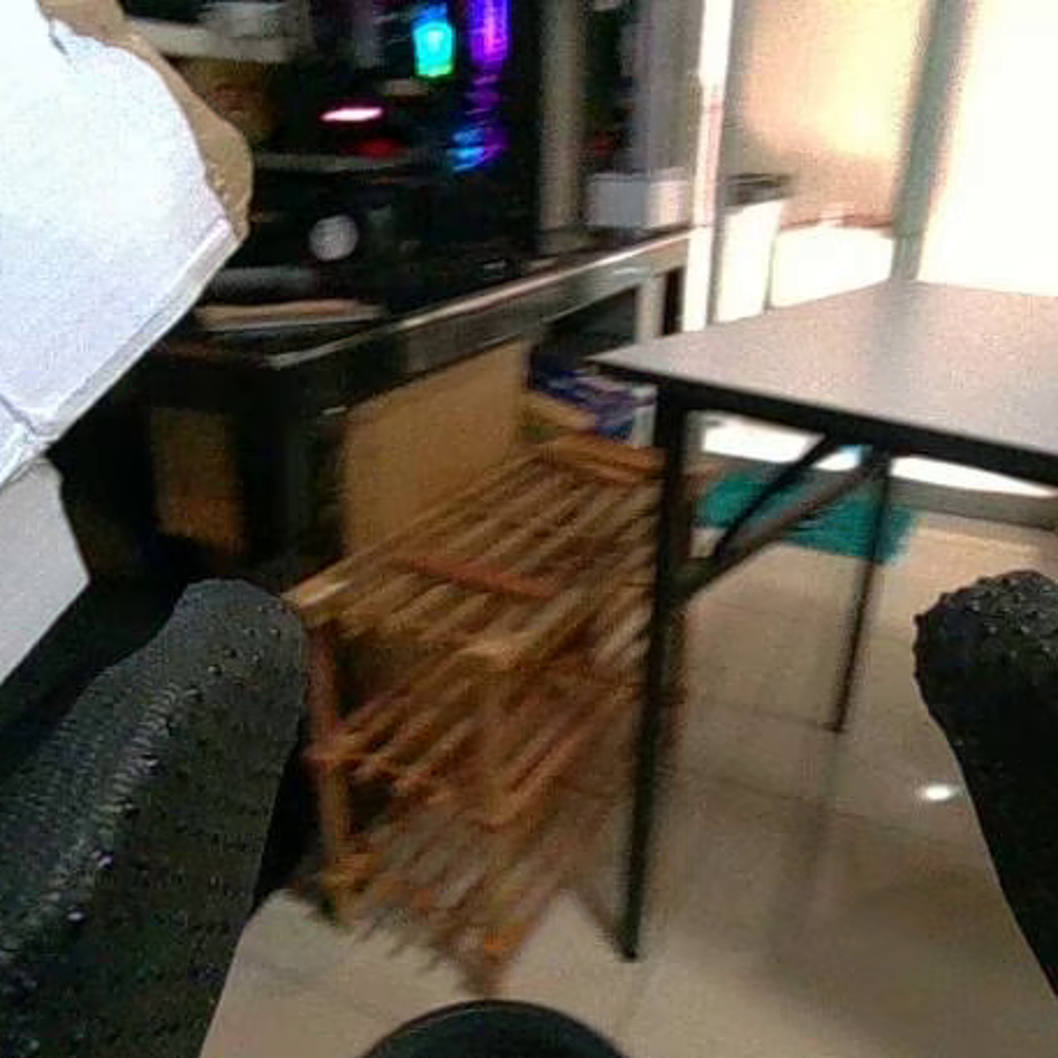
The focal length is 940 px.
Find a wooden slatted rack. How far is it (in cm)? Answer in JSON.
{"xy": [489, 693], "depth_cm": 81.5}
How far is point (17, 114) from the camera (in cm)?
18.2
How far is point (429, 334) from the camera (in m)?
1.05
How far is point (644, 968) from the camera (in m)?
1.04
